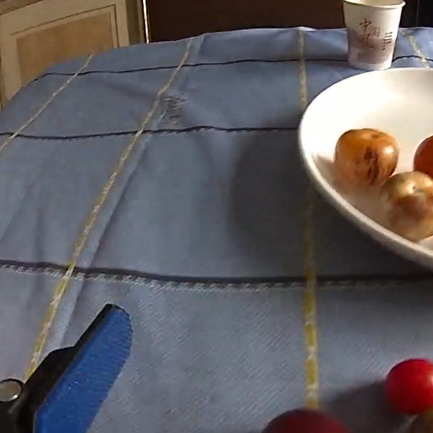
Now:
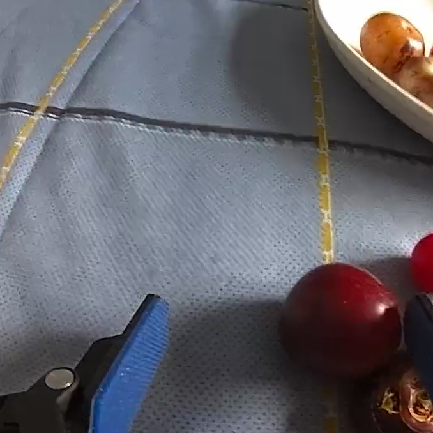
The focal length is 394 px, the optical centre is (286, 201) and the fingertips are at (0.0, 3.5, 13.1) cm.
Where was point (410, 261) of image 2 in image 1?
[385, 388]
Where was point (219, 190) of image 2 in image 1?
[218, 338]
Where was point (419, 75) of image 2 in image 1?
[393, 199]
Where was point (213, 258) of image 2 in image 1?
[213, 399]
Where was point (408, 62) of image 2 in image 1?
[385, 184]
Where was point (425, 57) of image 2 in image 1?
[400, 176]
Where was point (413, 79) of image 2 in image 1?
[388, 203]
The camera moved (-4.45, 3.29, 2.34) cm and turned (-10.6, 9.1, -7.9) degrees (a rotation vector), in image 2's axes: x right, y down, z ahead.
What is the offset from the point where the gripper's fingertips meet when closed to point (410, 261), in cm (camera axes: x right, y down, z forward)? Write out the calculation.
In image 1: (385, 388)
Lens distortion: large, but it has little effect on this depth
Without the rotation = (385, 388) rotated by (10.6, -9.1, 7.9) degrees = (297, 309)
Parallax in x = 297 − 410 = -113 px
Pixels from centre = 297 − 286 = 11 px
Depth = (focal length × move right − pixels from centre × move ahead) ÷ parallax = (394 × (-4.45) − 11 × 2.34) ÷ (-113) = (-1753.3 − 25.74) ÷ (-113) = -1779.04 ÷ (-113) = 15.7 cm
Right of the camera ≈ 5.2 cm
Down from the camera ≈ 2.5 cm
Offset = (right, down, depth) − fingertips = (5.2, 2.5, 15.7) − (0.0, 3.5, 13.1) = (5.2, -1.0, 2.6) cm
Between the fingers? no
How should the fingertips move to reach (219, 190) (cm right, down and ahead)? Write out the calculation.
In image 1: (218, 338)
Lens distortion: small
Without the rotation = (218, 338) rotated by (10.6, -9.1, 7.9) degrees = (142, 250)
Parallax in x = 142 − 219 = -77 px
Pixels from centre = 142 − 286 = -144 px
Depth = (focal length × move right − pixels from centre × move ahead) ÷ parallax = (394 × (-4.45) − (-144) × 2.34) ÷ (-77) = (-1753.3 − (-336.96)) ÷ (-77) = -1416.34 ÷ (-77) = 18.4 cm
Right of the camera = (x − centre x) × depth ÷ focal length = (219 − 286) × 18.4 ÷ 394 = -3.1 cm
Down from the camera = (y − centre y) × depth ÷ focal length = (190 − 201) × 18.4 ÷ 394 = -0.5 cm
Offset = (right, down, depth) − fingertips = (-3.1, -0.5, 18.4) − (0.0, 3.5, 13.1) = (-3.1, -4.0, 5.3) cm
Between the fingers? no
